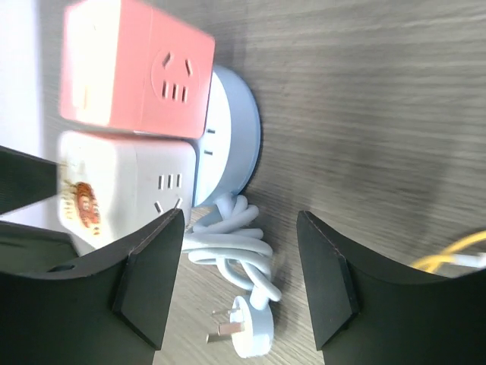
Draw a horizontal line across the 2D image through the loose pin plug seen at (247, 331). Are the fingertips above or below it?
Above
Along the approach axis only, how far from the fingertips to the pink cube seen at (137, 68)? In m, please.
0.045 m
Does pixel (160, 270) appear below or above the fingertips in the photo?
Below
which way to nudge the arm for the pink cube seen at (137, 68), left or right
Left
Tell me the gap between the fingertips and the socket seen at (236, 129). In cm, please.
5.1 cm
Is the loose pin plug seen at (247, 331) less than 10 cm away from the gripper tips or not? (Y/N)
Y
